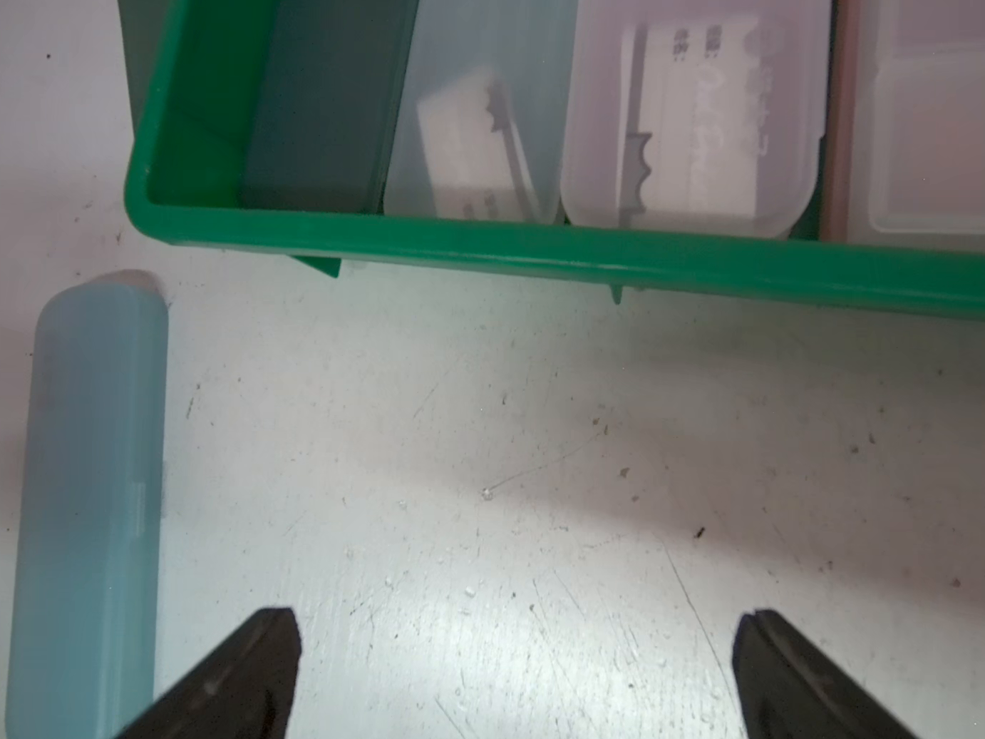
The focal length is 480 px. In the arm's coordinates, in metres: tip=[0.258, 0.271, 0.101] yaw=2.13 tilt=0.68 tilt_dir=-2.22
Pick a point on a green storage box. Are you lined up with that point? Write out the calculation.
Green storage box: at (203, 222)
Where the gripper would land if lowered vertically: (599, 551)
Offset right in the picture ≈ -0.130 m
Offset up in the picture ≈ 0.109 m
Picture right, in the arm's axes = (cos(yaw), sin(yaw)) = (cos(2.13), sin(2.13)) = (-0.531, 0.848)
Picture up, in the arm's axes = (-sin(yaw), cos(yaw)) = (-0.848, -0.531)
Move = offset right · picture right + offset up · picture up = -0.130 · (-0.531, 0.848) + 0.109 · (-0.848, -0.531) = (-0.023, -0.168) m
New position = tip + move = (0.258, 0.271) + (-0.023, -0.168) = (0.235, 0.103) m
Length of the move = √((-0.023)² + (-0.168)²) = 0.170 m
Lined up (within 0.02 m)? 0.170 ≥ 0.02, so no
